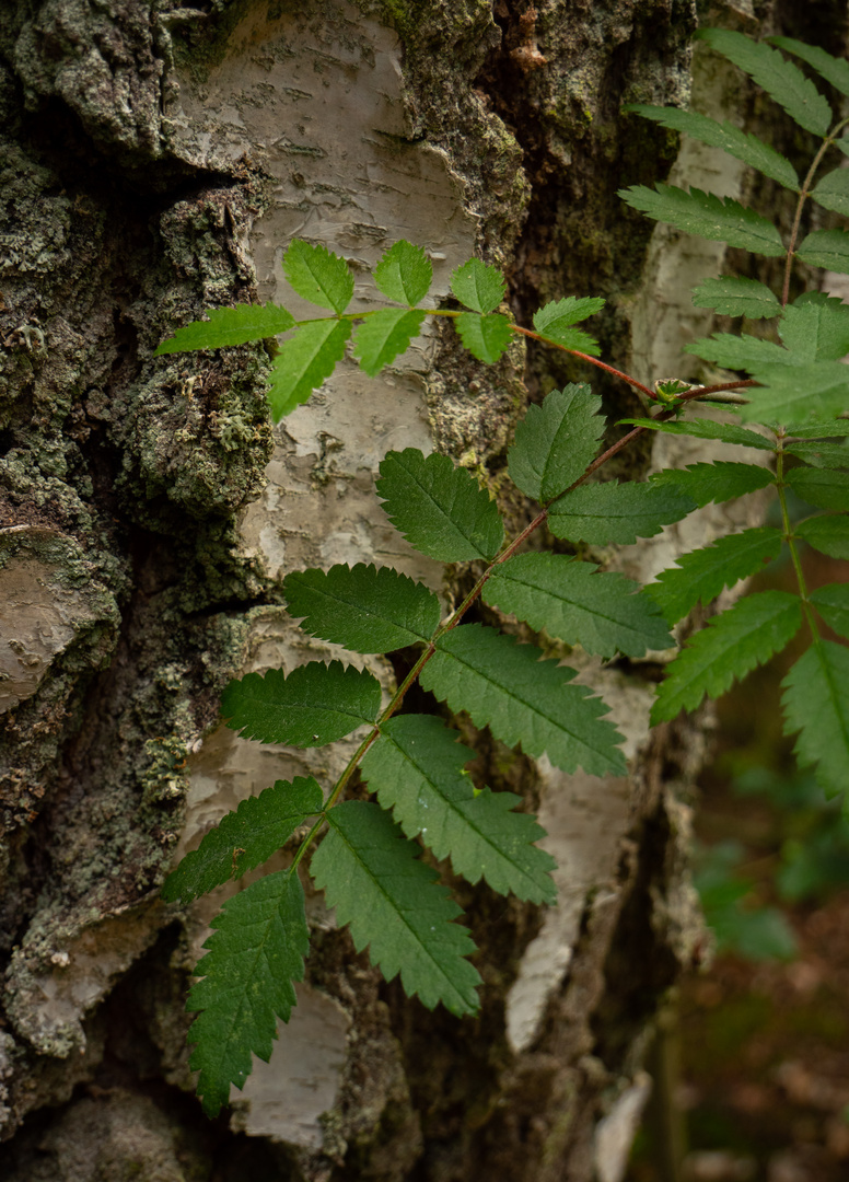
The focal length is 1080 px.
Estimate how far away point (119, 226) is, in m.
0.204
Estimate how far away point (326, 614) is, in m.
0.194
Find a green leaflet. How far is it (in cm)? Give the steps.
Pixel: (247, 984)
Opposite edges: (207, 1113), (282, 870)
Apparent span = sqrt((282 - 207)**2 + (1113 - 870)**2) = 254 px
True span ~ 4.2 cm
Depth = focal length * true span / apparent span = 1080 * 4.2 / 254 = 17.9 cm
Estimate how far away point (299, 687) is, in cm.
19.3
